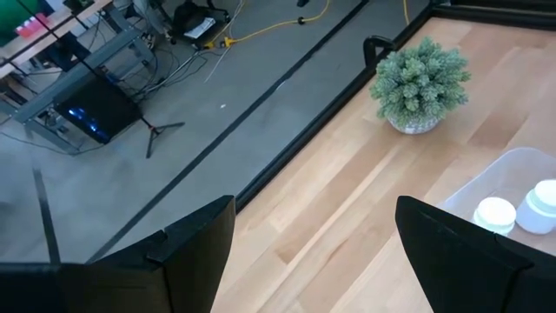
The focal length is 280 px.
(1) Along the camera's axes (x right, y down, z forward), how many inches is the white bottle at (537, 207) from the gripper's fingertips in x, in y, and in z? Make each value positive if it lies on that axis's positive side of the fingertips.
Solution: (11.5, 1.5, 8.6)
(2) what's the x/y/z offset of the green plant from the fingertips in inches? camera axes: x right, y down, z forward
Solution: (7.9, -4.9, 12.5)
